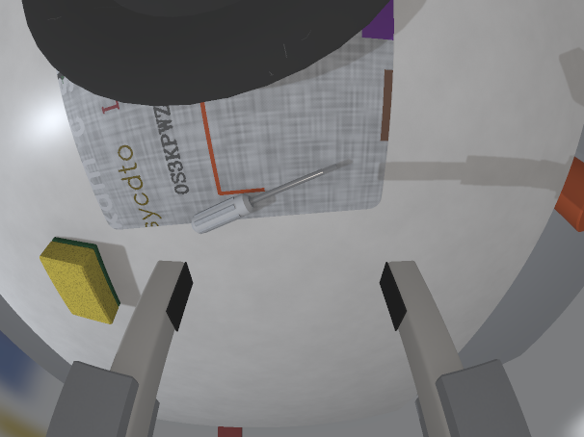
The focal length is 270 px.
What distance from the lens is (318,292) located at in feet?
0.851

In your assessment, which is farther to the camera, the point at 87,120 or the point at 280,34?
the point at 87,120

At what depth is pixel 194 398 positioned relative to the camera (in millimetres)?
473

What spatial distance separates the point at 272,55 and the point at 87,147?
151 millimetres

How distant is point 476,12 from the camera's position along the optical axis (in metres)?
0.113

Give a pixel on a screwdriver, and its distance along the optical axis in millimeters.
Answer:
(244, 204), 178 millimeters

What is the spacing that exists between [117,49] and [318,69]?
12.3 cm

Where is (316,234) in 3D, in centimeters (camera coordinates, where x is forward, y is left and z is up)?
(21.6, -2.0, -1.3)

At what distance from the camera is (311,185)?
18.9 cm

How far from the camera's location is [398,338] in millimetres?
339

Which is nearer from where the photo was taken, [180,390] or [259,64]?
[259,64]

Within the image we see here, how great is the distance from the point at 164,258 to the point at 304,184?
0.466 ft

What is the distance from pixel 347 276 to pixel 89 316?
28.6 centimetres

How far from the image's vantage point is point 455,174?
189 millimetres

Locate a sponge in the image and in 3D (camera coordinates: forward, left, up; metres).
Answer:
(81,279), at (0.191, 0.196, -0.056)

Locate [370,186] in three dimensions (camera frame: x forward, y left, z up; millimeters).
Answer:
(192, -58, 24)

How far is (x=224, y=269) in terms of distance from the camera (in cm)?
23.3

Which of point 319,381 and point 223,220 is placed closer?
point 223,220

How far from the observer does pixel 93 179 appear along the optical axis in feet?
0.563
